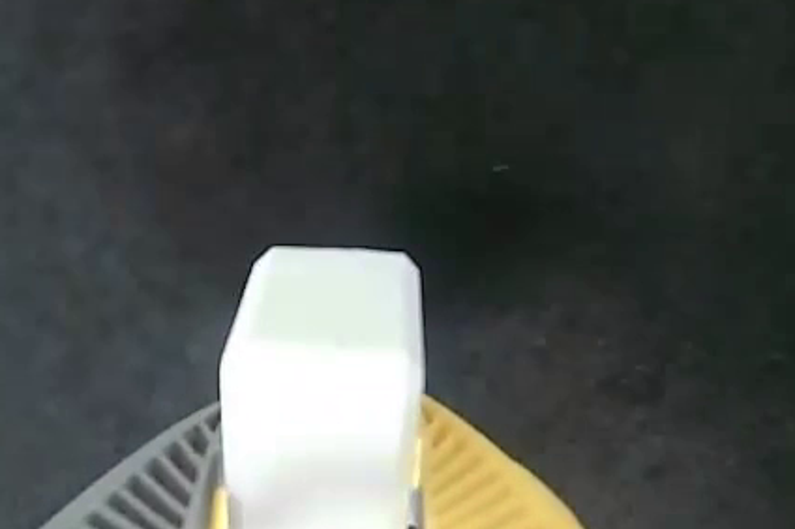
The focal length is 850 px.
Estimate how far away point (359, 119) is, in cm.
12.9
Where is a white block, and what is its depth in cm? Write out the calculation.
Pixel: (321, 370)
Opposite edges: (223, 458), (414, 464)
Size in pixels = √((414 − 223)² + (464 − 458)²) = 191 px
Real size ≈ 2.3 cm
Distance = focal length × real size ÷ size in pixels = 850 × 2.3 ÷ 191 = 10.2 cm
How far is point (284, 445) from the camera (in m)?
0.101
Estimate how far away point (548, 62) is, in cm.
12.4
